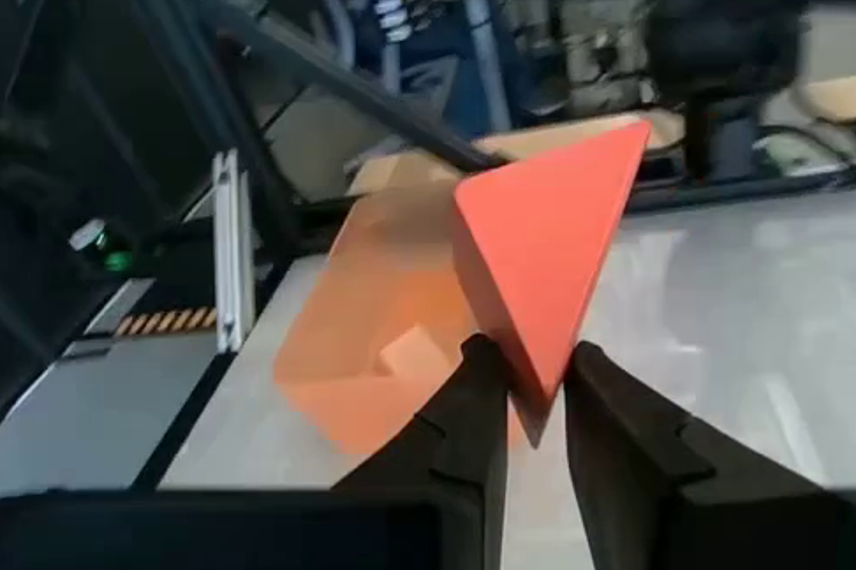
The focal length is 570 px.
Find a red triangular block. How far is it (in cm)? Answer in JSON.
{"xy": [538, 208], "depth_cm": 9.8}
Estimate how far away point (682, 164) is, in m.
0.424
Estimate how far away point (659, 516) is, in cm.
6.3
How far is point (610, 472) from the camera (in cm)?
7.8
